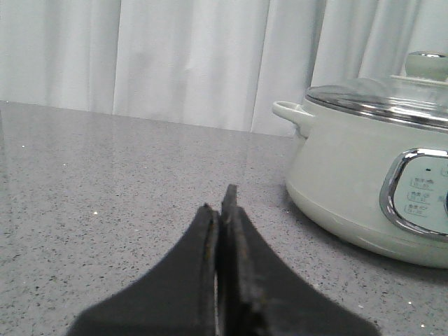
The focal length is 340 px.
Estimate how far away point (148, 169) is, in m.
0.48
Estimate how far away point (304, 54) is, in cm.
74.0
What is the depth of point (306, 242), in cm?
33.8
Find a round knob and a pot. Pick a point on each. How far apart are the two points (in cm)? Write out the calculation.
Round knob: pixel (427, 64), depth ≈ 35.3 cm
Pot: pixel (370, 175), depth ≈ 29.9 cm
Gap across the image ≈ 13.6 cm
Depth gap = 35.3 - 29.9 = 5.4 cm
Total distance = √(gap across the image² + depth gap²) = √(13.6² + 5.4²) = 14.6 cm
